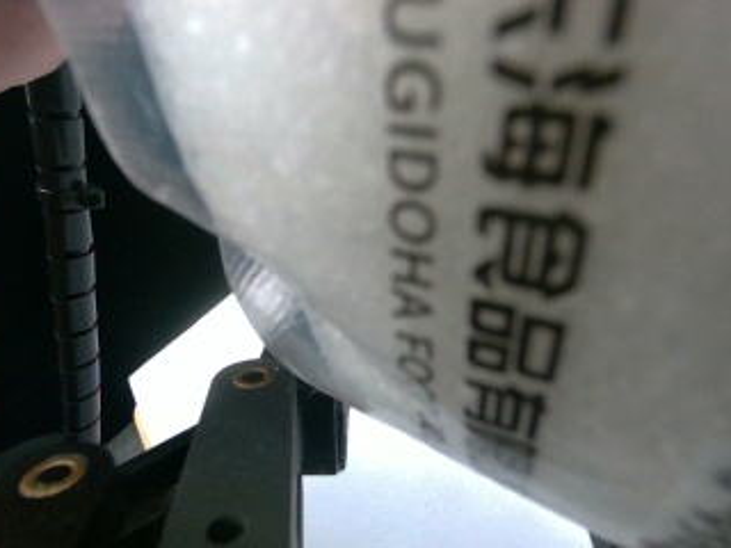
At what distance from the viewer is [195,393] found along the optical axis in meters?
0.342

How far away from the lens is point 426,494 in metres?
0.225

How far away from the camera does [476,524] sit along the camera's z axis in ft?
0.681

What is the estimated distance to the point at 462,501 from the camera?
21.6cm

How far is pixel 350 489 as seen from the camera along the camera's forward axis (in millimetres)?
244

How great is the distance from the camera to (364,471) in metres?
0.247

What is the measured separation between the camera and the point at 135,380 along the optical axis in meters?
0.383

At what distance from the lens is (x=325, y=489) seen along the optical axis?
0.250 meters
